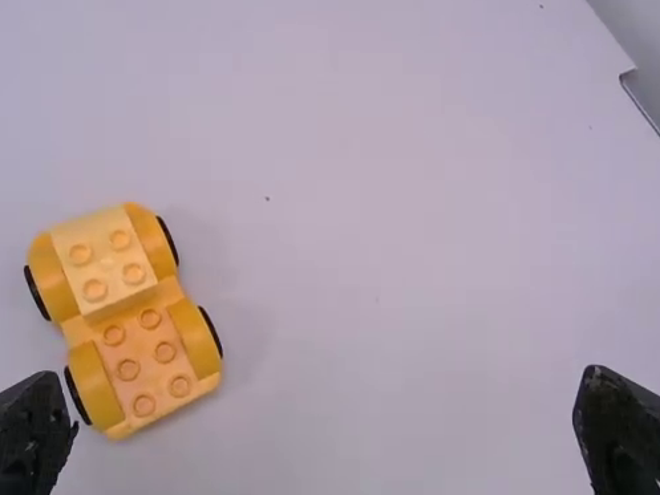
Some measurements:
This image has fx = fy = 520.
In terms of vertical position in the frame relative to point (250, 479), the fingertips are further up.
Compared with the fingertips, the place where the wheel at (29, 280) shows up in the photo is higher.
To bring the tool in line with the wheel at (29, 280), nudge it left.
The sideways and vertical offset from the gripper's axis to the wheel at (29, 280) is 12.2 centimeters to the left and 4.9 centimeters down.
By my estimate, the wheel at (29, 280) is 21.5 centimeters from the camera.
